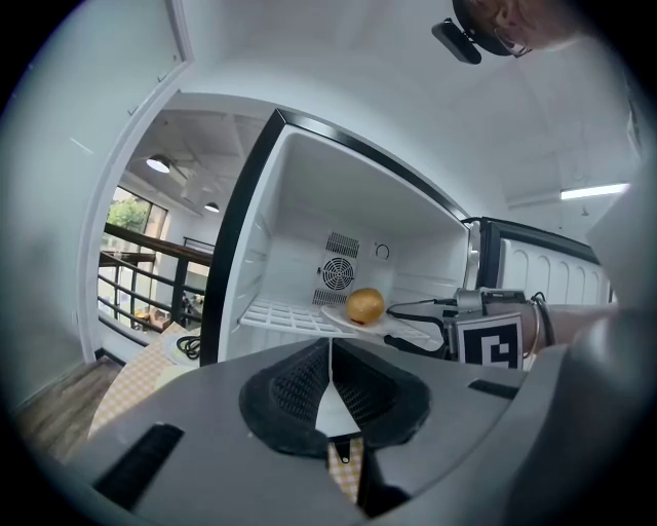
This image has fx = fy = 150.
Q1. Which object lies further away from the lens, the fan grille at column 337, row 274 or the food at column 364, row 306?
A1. the fan grille

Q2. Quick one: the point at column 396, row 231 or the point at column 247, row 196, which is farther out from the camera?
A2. the point at column 396, row 231

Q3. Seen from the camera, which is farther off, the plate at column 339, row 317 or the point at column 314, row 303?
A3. the point at column 314, row 303

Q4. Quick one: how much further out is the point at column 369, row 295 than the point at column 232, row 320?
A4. 12.4 centimetres

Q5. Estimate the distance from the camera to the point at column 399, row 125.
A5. 125.3 centimetres

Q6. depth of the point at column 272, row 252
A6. 34.2 centimetres

